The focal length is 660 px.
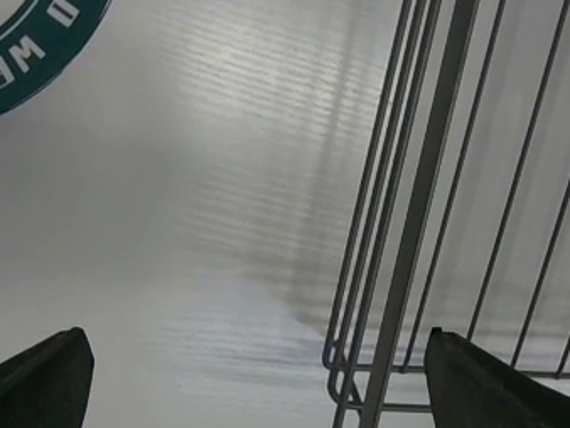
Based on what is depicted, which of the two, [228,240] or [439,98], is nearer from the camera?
[439,98]

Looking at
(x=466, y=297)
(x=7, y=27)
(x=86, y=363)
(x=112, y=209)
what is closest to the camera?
(x=86, y=363)

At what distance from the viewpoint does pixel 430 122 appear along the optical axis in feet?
0.62

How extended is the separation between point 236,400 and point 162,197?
108 millimetres

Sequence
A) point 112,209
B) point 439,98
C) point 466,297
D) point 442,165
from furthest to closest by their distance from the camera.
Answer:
point 466,297
point 442,165
point 112,209
point 439,98

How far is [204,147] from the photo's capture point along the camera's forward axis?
10.87 inches

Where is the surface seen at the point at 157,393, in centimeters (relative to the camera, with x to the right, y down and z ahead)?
(-6.0, 8.4, 30.4)

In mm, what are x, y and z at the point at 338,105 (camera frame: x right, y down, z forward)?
(23, -46, 285)

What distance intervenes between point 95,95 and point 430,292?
0.589ft

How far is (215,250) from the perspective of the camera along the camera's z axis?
290mm

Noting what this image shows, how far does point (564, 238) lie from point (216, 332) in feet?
0.59

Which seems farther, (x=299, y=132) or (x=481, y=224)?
(x=481, y=224)

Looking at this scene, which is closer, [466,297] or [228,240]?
[228,240]

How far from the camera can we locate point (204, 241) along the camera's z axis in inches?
11.33

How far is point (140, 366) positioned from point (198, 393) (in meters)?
0.03

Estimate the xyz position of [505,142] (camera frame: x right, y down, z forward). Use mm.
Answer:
(102, -33, 310)

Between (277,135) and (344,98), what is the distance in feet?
0.11

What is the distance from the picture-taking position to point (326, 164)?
0.29 metres

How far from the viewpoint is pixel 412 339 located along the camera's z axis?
1.064 ft

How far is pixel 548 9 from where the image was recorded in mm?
296

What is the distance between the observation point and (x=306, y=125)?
0.28 metres

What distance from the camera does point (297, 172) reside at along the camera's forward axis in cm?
28.9
